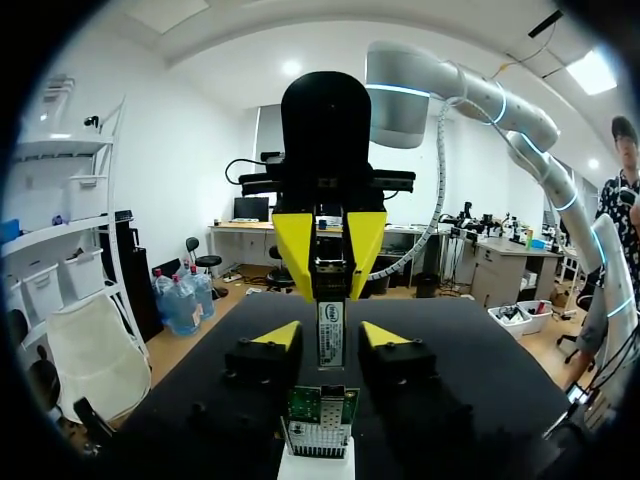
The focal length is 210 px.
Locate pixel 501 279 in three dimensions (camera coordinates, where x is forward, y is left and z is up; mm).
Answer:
(1374, -1506, -306)

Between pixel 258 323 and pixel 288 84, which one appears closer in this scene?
pixel 258 323

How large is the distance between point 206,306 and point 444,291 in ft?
8.562

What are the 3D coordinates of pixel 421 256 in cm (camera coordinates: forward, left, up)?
(270.0, -126.0, -16.3)

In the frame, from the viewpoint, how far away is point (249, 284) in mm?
2508

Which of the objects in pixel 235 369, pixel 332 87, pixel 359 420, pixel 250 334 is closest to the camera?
pixel 235 369

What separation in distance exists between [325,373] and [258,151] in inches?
127.31

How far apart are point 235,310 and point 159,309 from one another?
1509mm

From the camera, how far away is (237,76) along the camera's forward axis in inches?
66.64

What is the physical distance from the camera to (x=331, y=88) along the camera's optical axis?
0.122 m

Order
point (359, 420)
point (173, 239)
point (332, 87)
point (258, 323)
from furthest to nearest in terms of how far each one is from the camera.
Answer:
point (173, 239) > point (258, 323) > point (359, 420) > point (332, 87)

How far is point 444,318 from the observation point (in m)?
0.446

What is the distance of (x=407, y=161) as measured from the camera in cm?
262.6

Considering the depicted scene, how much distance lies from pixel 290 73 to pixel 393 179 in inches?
101.61

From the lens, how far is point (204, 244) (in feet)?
7.778

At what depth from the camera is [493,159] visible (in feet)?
7.574

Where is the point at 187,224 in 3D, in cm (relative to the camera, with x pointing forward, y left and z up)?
(203.6, 165.0, 23.4)

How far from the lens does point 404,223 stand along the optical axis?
2.752 m

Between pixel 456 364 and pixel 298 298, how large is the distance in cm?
43.2

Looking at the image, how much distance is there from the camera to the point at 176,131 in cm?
158.0

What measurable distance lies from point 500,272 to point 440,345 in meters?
1.613

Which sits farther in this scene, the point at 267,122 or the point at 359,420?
the point at 267,122

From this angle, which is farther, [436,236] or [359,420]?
[436,236]
